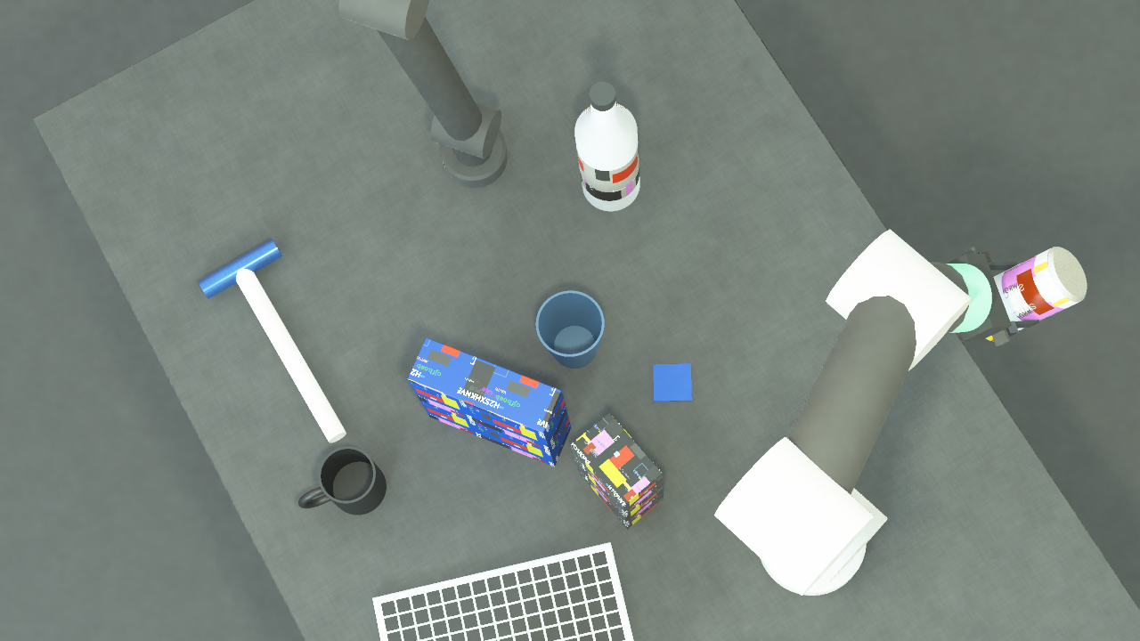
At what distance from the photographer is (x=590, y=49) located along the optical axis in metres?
2.40

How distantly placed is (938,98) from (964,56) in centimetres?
9.3

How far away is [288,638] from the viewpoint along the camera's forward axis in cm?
291.1

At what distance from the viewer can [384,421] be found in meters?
2.27

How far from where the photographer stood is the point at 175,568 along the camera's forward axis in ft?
9.69

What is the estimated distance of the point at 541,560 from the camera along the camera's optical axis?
219.8cm

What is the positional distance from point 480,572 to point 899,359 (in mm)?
689

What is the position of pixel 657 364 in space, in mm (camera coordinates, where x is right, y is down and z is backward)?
(111, 56, -2268)

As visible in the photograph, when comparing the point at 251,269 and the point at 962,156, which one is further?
the point at 962,156

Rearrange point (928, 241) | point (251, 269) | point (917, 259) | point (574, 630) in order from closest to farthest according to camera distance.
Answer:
point (917, 259), point (574, 630), point (251, 269), point (928, 241)

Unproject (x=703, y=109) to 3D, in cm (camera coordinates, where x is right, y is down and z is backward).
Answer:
(17.6, -27.9, -236.3)

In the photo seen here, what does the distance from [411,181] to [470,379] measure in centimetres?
39.5

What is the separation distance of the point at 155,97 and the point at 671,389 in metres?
0.80

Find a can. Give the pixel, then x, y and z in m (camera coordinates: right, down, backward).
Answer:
(1041, 286), at (0.509, -0.037, -1.930)

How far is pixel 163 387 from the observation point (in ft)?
9.97

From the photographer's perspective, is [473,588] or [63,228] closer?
[473,588]

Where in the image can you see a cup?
[571, 328]

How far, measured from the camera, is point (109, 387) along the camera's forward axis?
3.04 metres

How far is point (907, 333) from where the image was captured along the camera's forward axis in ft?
5.75
